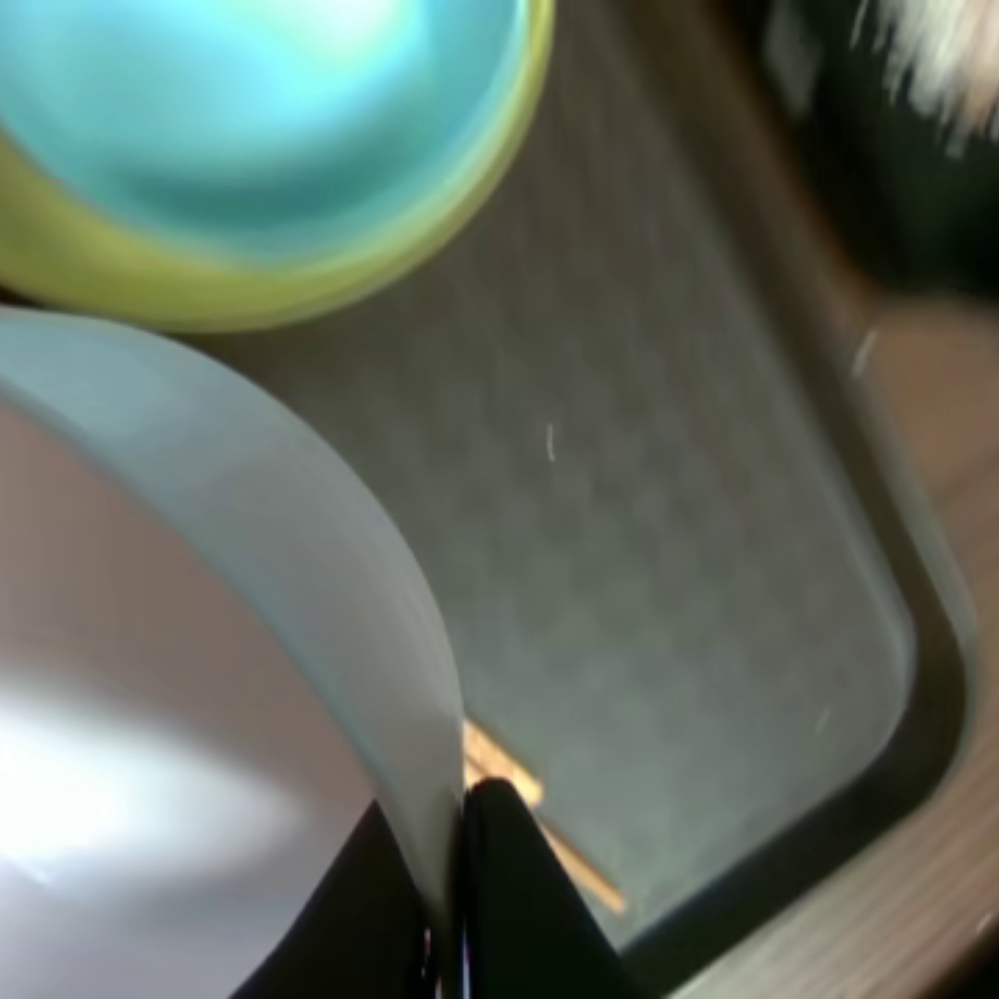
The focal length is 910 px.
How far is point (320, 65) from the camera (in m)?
0.235
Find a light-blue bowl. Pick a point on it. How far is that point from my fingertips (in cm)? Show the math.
Where the fingertips would meet: at (442, 820), depth: about 9.5 cm
Light-blue bowl: at (256, 123), depth: about 23.2 cm
Ahead = object depth - fingertip depth = 23.2 - 9.5 = 13.7 cm
Right of the fingertips: about -4.9 cm
Down from the fingertips: about -13.1 cm
Distance = sqrt(ahead^2 + right^2 + down^2) = sqrt(13.7^2 + (-4.9)^2 + (-13.1)^2) = 19.6 cm
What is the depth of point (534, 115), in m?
0.252
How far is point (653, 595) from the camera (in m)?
0.267
